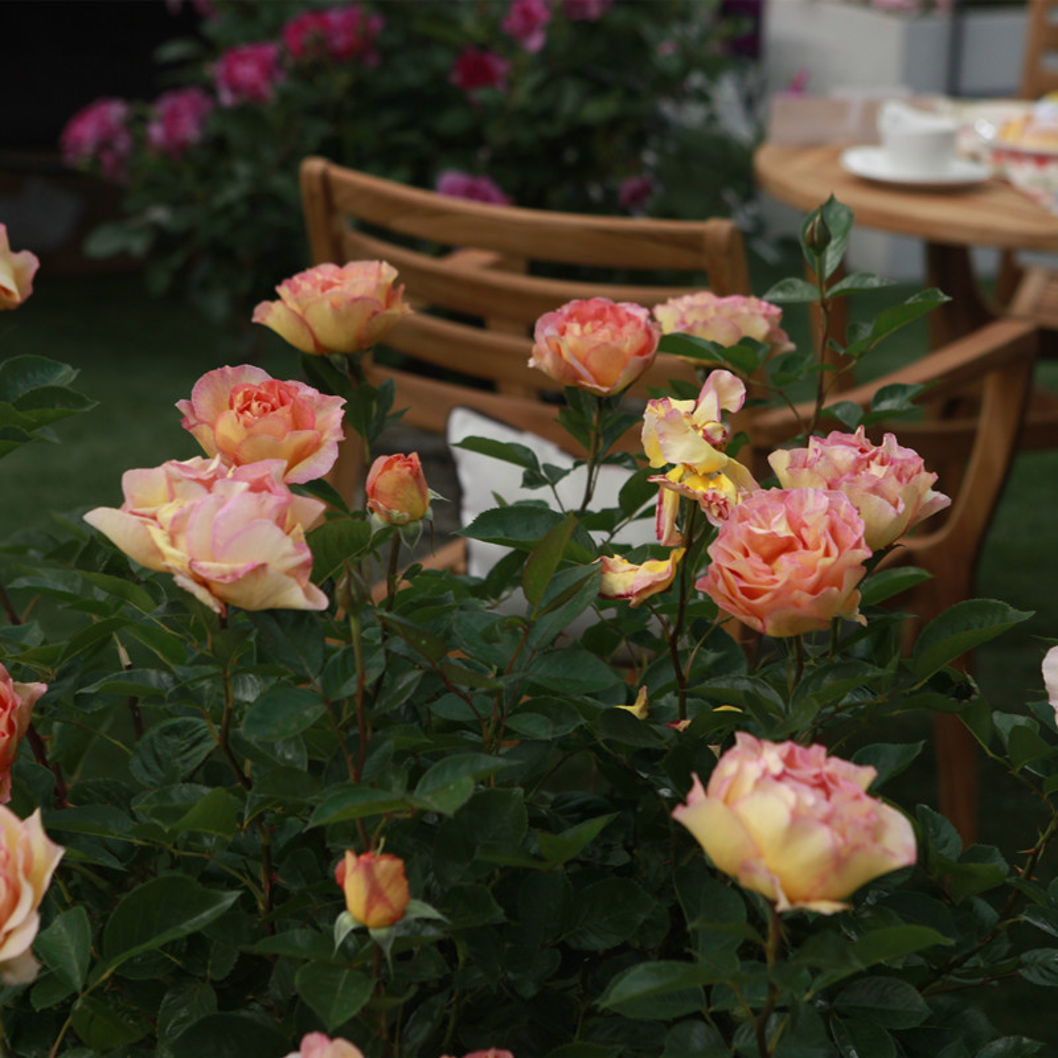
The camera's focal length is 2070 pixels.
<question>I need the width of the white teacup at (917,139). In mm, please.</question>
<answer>Just about 90 mm.</answer>
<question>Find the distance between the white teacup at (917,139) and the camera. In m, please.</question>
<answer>2.105 m or so.</answer>
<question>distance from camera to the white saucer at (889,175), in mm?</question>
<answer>About 2101 mm from the camera.</answer>
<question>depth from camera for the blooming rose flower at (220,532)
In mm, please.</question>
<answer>About 890 mm from the camera.</answer>
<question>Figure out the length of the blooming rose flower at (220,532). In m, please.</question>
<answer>around 0.107 m</answer>
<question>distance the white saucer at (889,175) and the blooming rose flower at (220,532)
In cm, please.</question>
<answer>Best guess: 135.8 cm.</answer>
